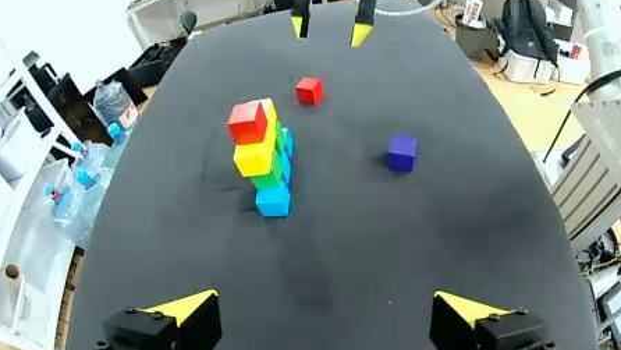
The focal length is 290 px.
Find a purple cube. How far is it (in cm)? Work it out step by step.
Pixel: (401, 154)
Edge pixels: (399, 171), (404, 135)
Apparent size = sqrt((404 - 399)**2 + (171 - 135)**2) = 36 px
Physical size ~ 4.4 cm
Depth = focal length * physical size / apparent size = 290 * 4.4 / 36 = 35.4 cm
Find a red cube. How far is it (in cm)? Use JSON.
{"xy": [247, 123], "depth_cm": 26.7}
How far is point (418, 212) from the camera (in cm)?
31.7
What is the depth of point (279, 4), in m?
2.202
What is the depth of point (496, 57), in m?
1.663
